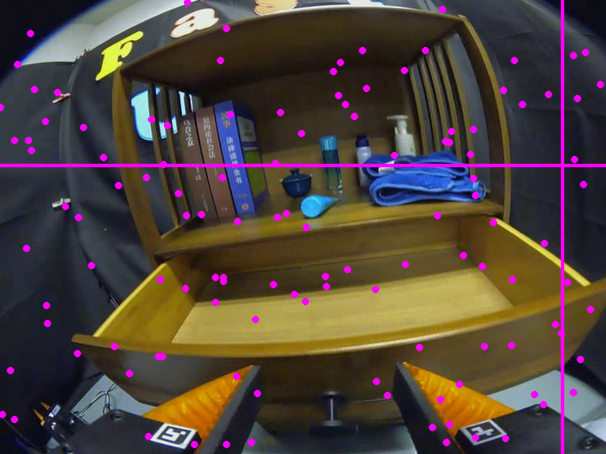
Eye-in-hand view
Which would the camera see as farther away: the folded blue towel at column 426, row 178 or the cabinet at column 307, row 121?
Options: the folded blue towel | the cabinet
the cabinet
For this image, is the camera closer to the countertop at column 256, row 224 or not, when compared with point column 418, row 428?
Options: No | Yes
No
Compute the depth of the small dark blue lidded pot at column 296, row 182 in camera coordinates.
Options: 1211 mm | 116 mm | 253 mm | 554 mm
554 mm
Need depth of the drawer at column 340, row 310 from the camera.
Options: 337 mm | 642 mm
337 mm
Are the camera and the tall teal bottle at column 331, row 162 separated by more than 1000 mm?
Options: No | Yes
No
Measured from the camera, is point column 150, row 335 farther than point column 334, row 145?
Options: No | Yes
No
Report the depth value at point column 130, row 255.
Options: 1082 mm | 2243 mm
1082 mm
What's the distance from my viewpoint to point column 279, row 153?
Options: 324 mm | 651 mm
651 mm
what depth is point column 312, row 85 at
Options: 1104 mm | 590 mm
590 mm
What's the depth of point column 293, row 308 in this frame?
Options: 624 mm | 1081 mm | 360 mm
360 mm
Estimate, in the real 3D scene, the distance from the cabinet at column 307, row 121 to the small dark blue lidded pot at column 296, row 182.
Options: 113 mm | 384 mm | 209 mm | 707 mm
209 mm
